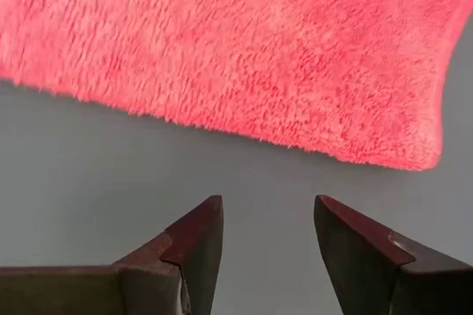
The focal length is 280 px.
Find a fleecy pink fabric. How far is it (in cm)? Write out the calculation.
Pixel: (311, 74)
Endpoints: (24, 84), (442, 84)
Size in pixels = 442 - 24 = 418 px
Real size ≈ 20.6 cm
Depth = focal length * real size / size in pixels = 280 * 20.6 / 418 = 13.8 cm
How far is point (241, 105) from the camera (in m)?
0.139
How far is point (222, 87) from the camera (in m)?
0.136
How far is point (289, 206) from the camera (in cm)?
15.7
